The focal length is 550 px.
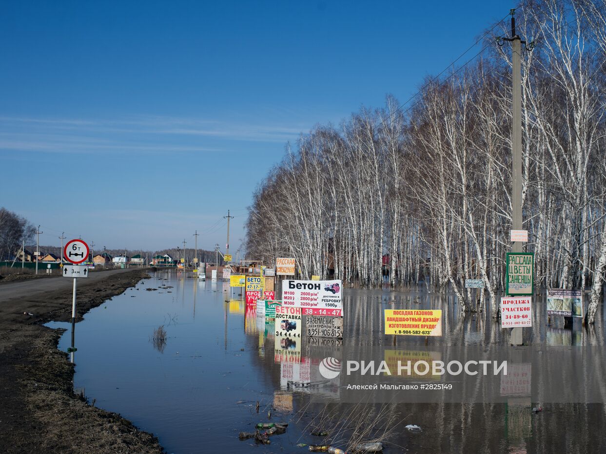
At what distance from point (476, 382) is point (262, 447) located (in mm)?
5706

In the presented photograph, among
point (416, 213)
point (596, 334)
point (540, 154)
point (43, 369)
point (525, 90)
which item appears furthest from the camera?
point (416, 213)

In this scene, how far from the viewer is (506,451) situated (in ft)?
22.6

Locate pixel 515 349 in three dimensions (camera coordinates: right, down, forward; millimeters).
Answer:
(5516, 3180, 14140)

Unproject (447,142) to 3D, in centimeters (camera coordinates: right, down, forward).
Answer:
(744, -434, 2803)

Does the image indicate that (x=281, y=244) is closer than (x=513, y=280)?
No

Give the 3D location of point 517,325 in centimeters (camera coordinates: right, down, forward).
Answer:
(547, 251, 1391)

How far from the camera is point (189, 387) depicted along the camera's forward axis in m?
10.7

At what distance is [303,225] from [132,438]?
53.9 metres

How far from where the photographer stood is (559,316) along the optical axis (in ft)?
81.3

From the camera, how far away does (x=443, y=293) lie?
41.0 meters

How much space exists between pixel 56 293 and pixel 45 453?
31.3 meters

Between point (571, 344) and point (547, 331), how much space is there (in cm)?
357

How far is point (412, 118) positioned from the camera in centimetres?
3529

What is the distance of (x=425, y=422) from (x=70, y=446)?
194 inches

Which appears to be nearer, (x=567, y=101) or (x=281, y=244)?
(x=567, y=101)

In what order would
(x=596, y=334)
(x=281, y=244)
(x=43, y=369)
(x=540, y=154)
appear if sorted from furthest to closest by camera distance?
(x=281, y=244), (x=540, y=154), (x=596, y=334), (x=43, y=369)

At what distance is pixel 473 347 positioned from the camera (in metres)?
15.4

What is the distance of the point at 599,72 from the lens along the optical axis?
2503 centimetres

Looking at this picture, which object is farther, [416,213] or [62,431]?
[416,213]

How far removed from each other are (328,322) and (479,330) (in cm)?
669

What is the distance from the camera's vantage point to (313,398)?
9.70 metres

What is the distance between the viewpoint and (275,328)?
1665 cm
